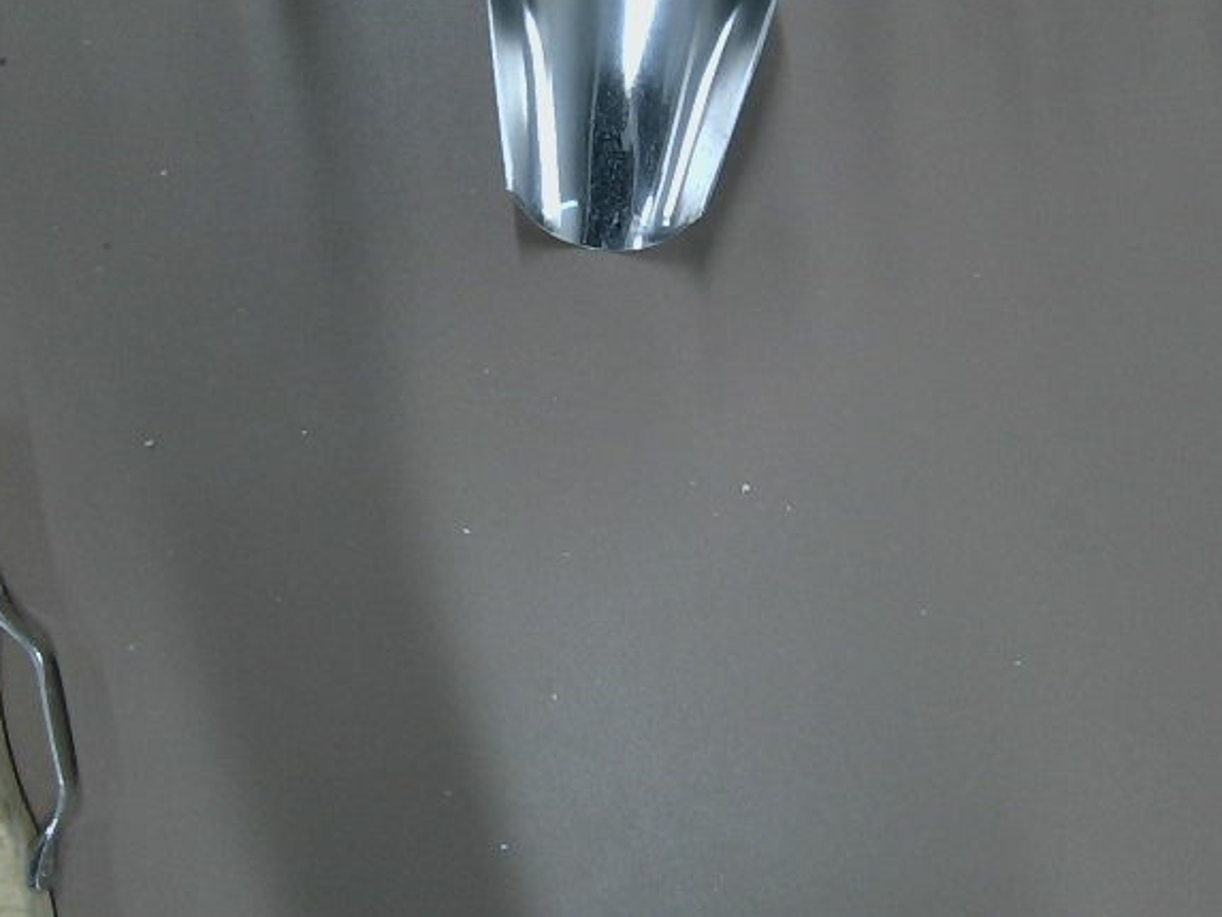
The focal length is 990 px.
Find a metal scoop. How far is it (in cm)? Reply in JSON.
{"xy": [625, 54], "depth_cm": 32.0}
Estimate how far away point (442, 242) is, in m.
0.350
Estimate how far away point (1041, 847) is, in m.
0.369
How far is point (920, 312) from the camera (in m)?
0.354
